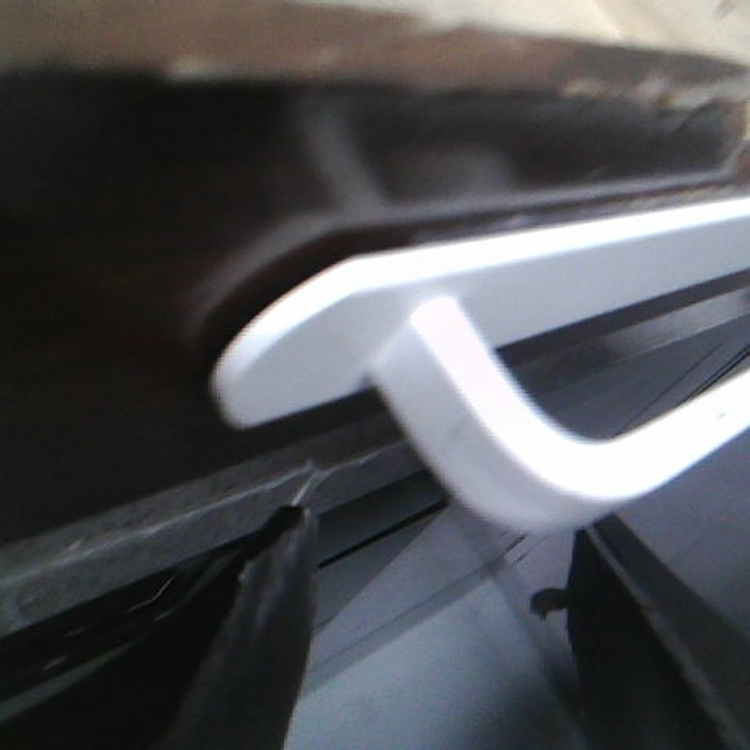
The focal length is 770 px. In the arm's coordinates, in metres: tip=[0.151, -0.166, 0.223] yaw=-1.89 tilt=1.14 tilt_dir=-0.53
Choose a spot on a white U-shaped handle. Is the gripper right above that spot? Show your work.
White U-shaped handle: at (575, 471)
Where the gripper would land: (448, 562)
Gap right in the image ≈ -0.003 m
Gap up in the image ≈ -0.005 m, ignoring height (the point only appears above the landing spot because of the viewpoint)
Image right, in the arm's axes = (cos(yaw), sin(yaw)) = (cos(-1.89), sin(-1.89)) = (-0.314, -0.949)
Image up, in the arm's axes = (-sin(yaw), cos(yaw)) = (0.949, -0.314)
Move = gap right × image right + gap up × image up = -0.003 × (-0.314, -0.949) + (-0.005) × (0.949, -0.314) = (-0.004, 0.004) m
Target = tip + move = (0.151, -0.166) + (-0.004, 0.004) = (0.147, -0.162) m
Distance to move = √((-0.004)² + 0.004²) = 0.006 m
Lined up (within 0.02 m)? 0.006 < 0.02, so yes
